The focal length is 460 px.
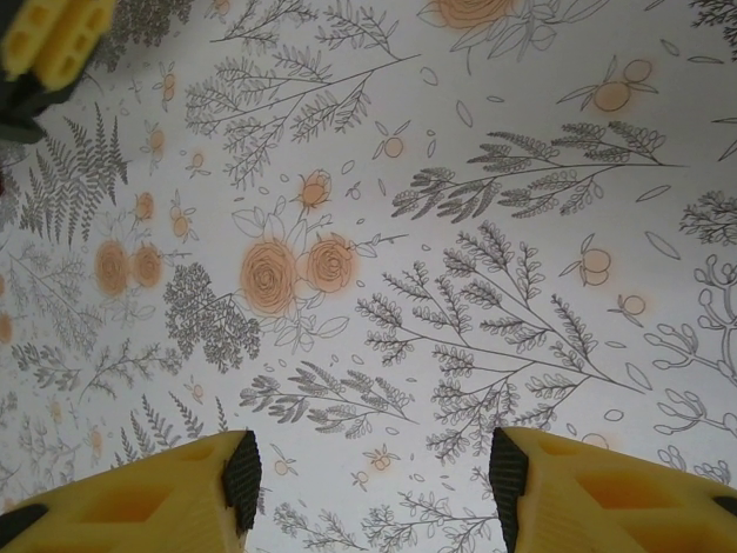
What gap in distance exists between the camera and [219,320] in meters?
0.271

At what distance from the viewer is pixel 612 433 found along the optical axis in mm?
169

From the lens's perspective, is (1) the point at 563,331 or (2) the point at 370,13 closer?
(1) the point at 563,331

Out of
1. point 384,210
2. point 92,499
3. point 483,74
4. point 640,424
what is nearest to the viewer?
point 92,499

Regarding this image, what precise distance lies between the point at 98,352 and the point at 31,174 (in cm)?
16.7

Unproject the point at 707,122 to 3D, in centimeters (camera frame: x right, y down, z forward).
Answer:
(11.4, -5.2, 15.2)

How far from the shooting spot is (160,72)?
291 millimetres

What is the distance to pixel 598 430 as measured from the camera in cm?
17.1

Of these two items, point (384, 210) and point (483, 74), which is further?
point (384, 210)

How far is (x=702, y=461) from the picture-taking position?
15.5 cm

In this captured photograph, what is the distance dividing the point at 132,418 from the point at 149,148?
0.184 m

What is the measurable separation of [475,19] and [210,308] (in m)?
0.206

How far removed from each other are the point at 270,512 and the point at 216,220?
0.552 feet

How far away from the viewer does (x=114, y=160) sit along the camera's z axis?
319 millimetres

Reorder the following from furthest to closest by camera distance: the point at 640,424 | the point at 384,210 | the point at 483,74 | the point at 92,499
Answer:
the point at 384,210 > the point at 483,74 > the point at 640,424 > the point at 92,499

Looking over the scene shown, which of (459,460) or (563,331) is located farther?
(459,460)

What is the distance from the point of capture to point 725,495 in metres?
0.063

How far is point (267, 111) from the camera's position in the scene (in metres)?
0.248

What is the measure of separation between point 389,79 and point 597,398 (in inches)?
6.34

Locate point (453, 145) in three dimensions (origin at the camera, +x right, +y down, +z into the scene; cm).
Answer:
(3.6, -5.6, 19.6)

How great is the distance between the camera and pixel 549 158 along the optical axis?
17.7 centimetres

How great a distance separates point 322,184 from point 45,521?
0.189 m

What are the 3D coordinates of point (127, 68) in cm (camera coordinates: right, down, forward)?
(-16.3, -14.1, 30.8)
